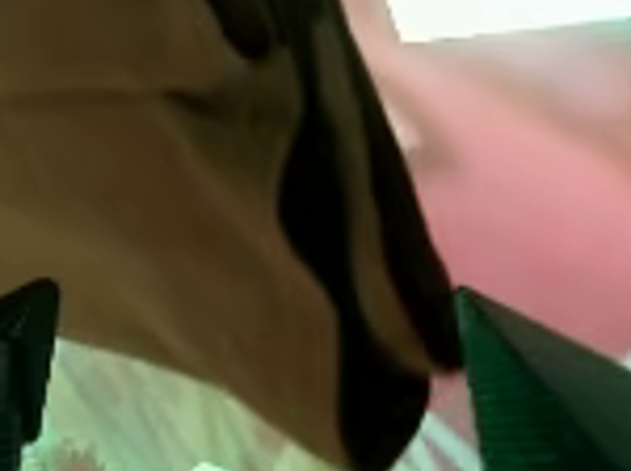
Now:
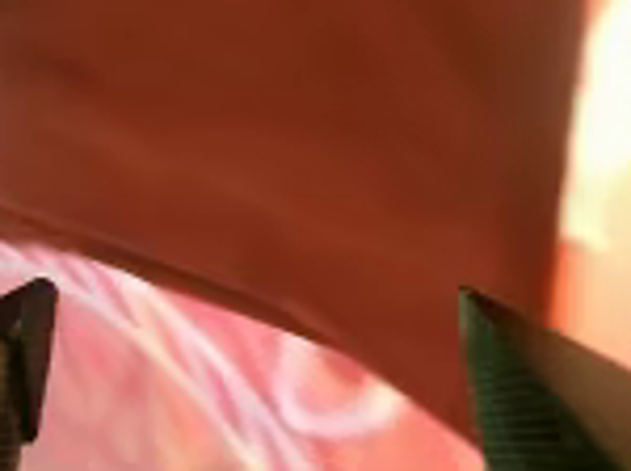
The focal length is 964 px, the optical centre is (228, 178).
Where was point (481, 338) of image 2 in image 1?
on the gripper
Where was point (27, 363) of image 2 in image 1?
on the gripper
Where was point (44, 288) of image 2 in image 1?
on the gripper
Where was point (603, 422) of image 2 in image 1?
on the gripper
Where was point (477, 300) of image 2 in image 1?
on the gripper
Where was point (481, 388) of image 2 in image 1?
on the gripper
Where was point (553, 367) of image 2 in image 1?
on the gripper
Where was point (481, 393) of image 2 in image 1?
on the gripper
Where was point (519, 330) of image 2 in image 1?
on the gripper
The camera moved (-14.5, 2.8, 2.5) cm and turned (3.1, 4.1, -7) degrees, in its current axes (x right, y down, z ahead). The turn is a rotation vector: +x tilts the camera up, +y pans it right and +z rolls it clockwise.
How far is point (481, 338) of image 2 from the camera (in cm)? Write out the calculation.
Same point in image 1: it moves with the camera, so can't triangulate
Depth by eye ≈ 18.1 cm
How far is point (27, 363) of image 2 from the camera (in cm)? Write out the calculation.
Same point in image 1: it moves with the camera, so can't triangulate
Depth by eye ≈ 17.8 cm
